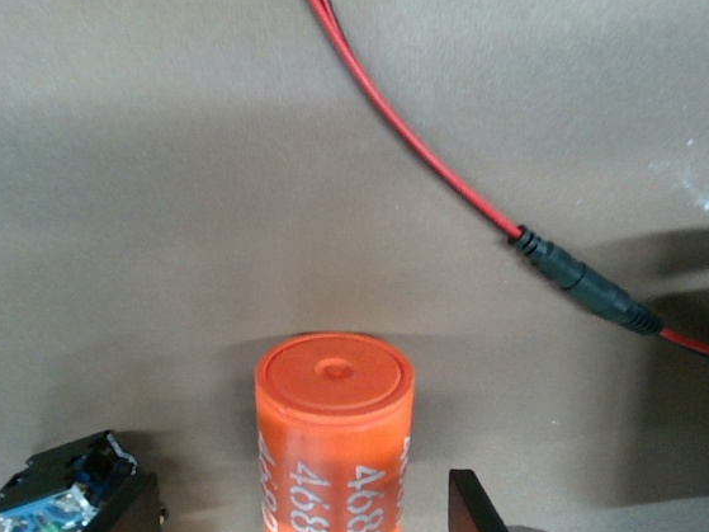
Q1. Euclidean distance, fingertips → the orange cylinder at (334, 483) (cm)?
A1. roughly 3.7cm

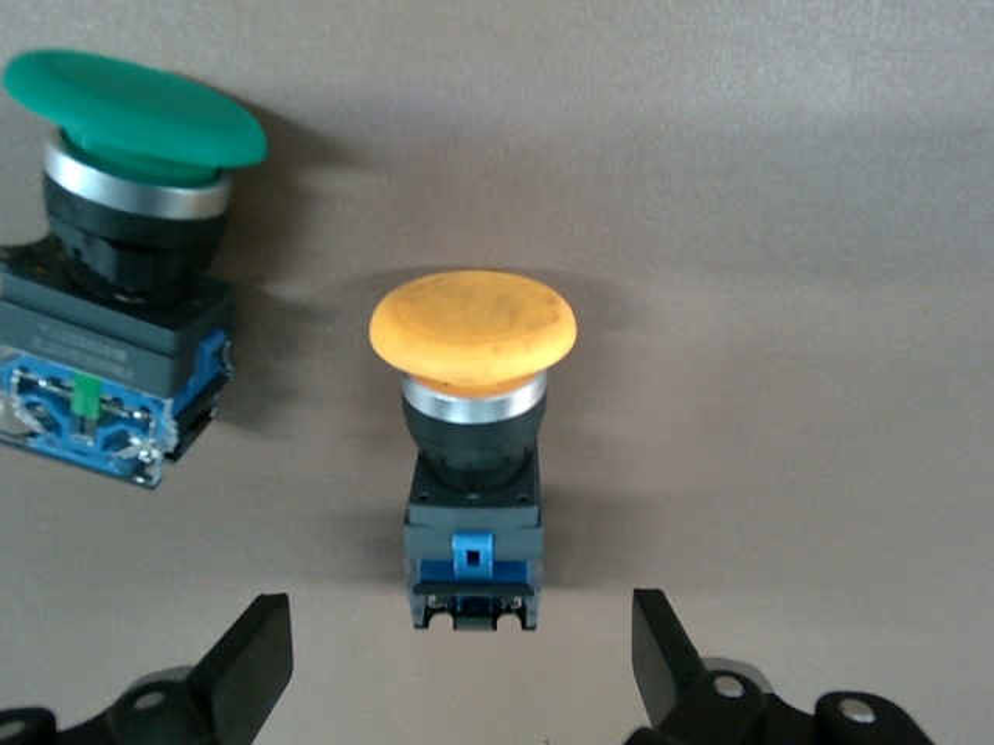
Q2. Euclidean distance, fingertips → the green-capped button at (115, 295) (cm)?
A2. roughly 11.3cm

